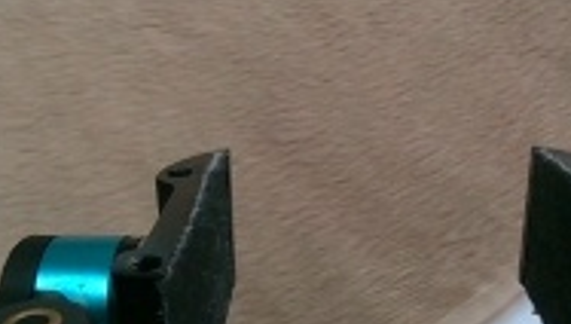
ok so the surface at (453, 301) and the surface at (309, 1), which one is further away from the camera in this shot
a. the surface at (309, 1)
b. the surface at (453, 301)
a

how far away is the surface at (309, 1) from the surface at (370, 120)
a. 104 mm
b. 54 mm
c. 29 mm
b

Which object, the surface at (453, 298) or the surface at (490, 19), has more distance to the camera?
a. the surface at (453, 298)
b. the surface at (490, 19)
b

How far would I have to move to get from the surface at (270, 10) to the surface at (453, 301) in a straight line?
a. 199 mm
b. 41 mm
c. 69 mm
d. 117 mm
d

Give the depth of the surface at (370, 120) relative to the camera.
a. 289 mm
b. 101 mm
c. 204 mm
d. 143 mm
c

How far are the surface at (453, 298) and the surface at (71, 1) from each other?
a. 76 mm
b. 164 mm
b

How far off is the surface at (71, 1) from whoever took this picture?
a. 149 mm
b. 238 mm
b

